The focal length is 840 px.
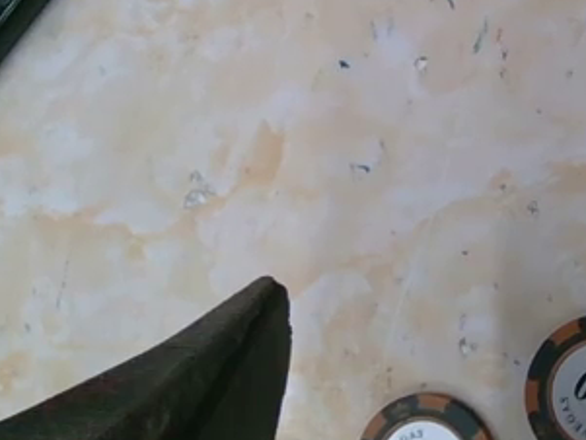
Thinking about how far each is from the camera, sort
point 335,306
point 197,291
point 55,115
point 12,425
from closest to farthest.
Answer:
point 12,425, point 335,306, point 197,291, point 55,115

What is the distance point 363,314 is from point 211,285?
0.172ft

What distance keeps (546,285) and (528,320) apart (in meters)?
0.010

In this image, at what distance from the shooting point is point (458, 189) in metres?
0.232

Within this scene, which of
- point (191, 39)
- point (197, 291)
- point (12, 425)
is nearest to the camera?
point (12, 425)

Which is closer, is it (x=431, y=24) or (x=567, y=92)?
(x=567, y=92)

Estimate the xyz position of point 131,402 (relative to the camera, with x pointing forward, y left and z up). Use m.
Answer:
(0.095, 0.016, -0.019)

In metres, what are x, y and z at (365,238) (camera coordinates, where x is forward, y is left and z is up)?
(0.245, -0.021, -0.005)

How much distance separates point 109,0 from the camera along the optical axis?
12.36 inches

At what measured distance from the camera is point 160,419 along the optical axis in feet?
0.302

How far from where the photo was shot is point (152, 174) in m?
0.289

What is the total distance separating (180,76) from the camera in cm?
29.1

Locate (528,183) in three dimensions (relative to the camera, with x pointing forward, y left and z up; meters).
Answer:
(0.222, -0.064, 0.010)

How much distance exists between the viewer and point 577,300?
210 mm

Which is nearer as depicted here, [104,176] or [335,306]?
[335,306]

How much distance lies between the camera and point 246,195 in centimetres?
26.8

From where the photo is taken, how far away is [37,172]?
0.314 meters

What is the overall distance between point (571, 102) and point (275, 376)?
0.123m

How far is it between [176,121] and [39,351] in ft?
0.284

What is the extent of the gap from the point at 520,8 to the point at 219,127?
0.104 meters

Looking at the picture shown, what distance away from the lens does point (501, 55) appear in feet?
0.765

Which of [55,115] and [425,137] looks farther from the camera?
[55,115]
